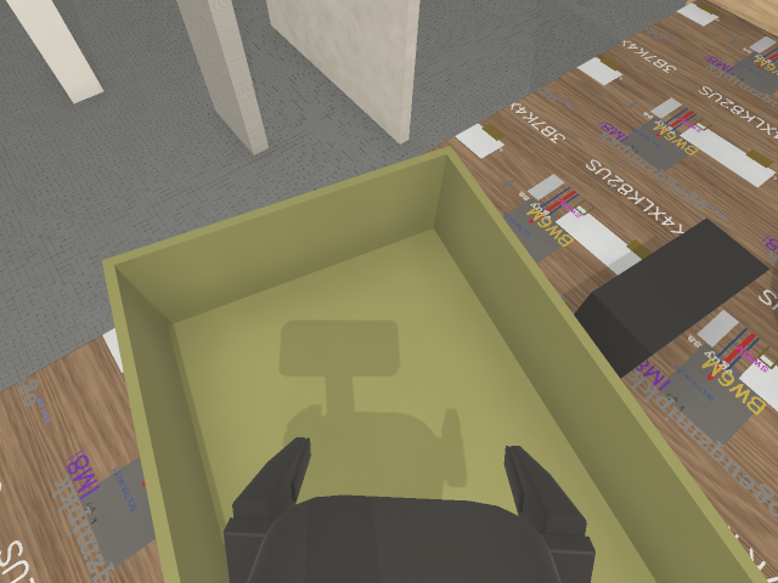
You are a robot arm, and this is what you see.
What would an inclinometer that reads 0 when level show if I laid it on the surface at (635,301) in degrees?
~0 deg
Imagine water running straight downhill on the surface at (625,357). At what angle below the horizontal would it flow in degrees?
~90 deg
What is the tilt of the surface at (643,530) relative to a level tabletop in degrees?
~90 deg
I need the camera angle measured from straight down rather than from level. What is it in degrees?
~30 deg
